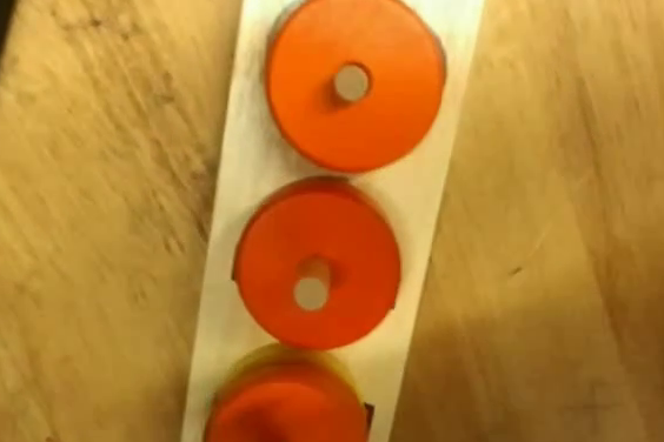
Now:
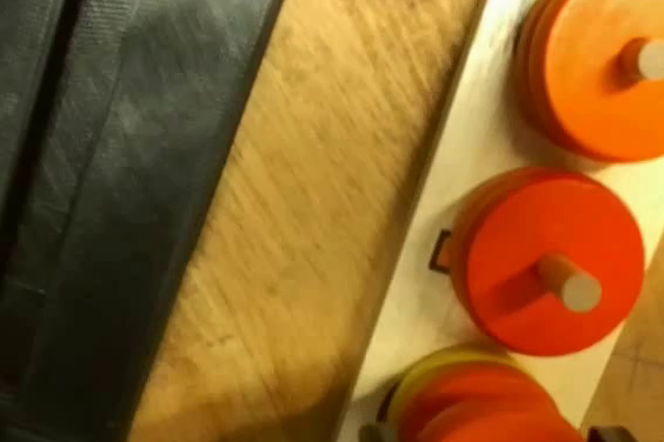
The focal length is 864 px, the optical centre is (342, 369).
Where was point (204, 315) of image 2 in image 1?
out of view
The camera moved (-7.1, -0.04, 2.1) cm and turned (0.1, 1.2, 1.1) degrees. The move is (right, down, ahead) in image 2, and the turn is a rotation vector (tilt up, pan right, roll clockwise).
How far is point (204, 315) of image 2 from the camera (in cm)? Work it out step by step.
In image 1: out of view, so can't triangulate
Depth ≈ 20.0 cm
